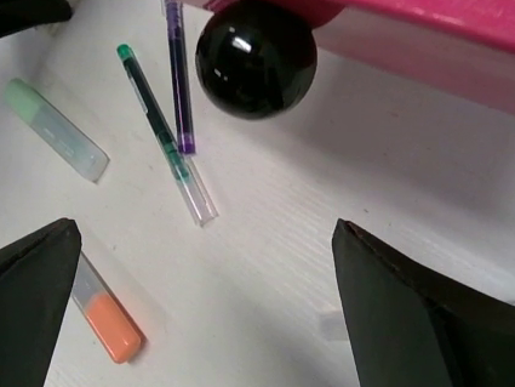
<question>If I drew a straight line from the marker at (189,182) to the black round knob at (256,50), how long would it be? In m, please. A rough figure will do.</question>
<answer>It's about 0.19 m.</answer>
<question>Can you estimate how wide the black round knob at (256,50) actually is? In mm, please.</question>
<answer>Best guess: 31 mm.</answer>
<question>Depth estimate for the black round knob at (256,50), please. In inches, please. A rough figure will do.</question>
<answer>Its depth is about 5 in.</answer>
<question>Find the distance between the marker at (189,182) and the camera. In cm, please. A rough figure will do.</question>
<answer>Somewhere near 30 cm.</answer>
